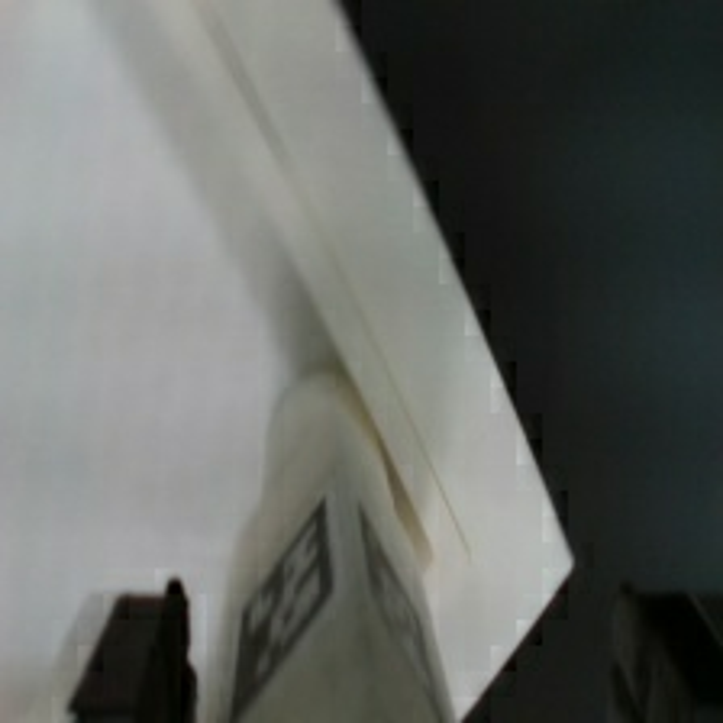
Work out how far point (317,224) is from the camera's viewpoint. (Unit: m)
About 0.106 m.
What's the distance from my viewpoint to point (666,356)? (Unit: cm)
I'd say 15.5 cm.
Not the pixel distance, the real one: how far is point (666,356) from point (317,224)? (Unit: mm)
The distance is about 113 mm.
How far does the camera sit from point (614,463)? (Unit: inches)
Close to 6.2 in.
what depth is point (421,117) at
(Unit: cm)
13.5 cm from the camera.
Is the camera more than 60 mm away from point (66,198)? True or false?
True
